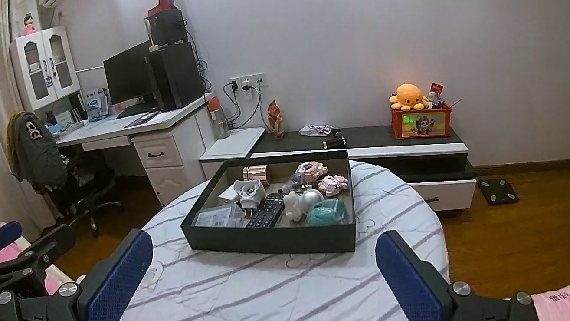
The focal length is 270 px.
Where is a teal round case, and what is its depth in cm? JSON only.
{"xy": [326, 211], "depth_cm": 39.6}
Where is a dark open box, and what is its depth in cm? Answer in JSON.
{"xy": [272, 242], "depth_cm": 38.9}
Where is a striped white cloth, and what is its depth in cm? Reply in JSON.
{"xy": [280, 320], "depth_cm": 28.8}
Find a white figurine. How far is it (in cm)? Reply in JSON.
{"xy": [296, 203], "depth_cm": 43.9}
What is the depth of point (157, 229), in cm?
50.5
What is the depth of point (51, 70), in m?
1.79
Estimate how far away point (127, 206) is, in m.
2.04
